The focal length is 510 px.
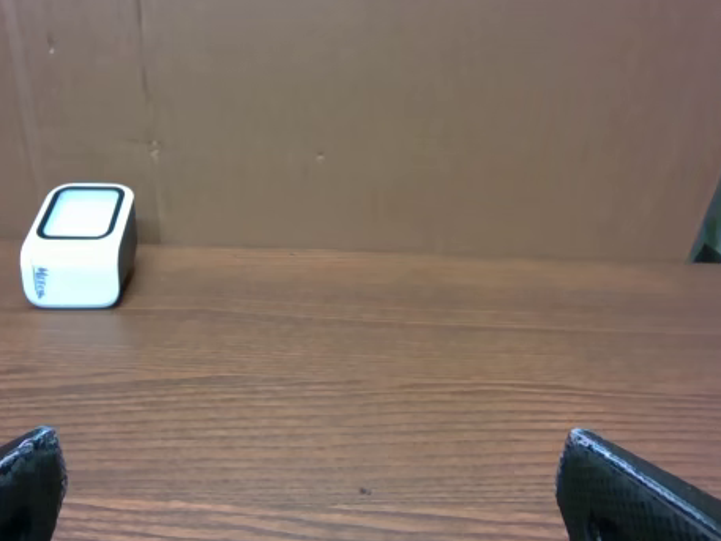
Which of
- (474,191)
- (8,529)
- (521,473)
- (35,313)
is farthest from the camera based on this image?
(474,191)

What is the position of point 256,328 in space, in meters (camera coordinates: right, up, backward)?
(-0.096, -0.054, -0.465)

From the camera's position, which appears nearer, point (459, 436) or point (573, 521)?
point (573, 521)

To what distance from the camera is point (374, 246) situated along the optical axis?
2.126 ft

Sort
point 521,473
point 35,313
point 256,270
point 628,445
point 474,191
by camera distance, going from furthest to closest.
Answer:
point 474,191
point 256,270
point 35,313
point 628,445
point 521,473

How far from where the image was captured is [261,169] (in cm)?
59.3

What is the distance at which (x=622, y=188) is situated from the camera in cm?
64.3

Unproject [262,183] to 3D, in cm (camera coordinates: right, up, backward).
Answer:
(-11.7, 10.3, -60.1)

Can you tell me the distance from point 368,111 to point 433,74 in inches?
3.09

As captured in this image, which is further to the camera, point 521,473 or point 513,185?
point 513,185

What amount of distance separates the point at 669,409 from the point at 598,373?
55mm

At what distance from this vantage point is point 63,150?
561mm

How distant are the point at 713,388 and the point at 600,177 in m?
0.281

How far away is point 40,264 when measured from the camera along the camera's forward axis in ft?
1.447

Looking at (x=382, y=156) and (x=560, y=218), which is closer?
(x=382, y=156)

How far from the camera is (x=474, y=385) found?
1.373ft

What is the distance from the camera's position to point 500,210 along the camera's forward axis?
641 millimetres

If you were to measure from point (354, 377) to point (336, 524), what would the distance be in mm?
137

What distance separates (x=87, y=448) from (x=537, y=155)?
1.788ft

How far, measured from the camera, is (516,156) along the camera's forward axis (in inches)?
24.18

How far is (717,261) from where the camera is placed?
70.4 cm

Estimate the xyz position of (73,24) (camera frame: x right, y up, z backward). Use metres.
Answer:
(-0.303, 0.260, -0.507)

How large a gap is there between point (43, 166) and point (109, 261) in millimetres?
214
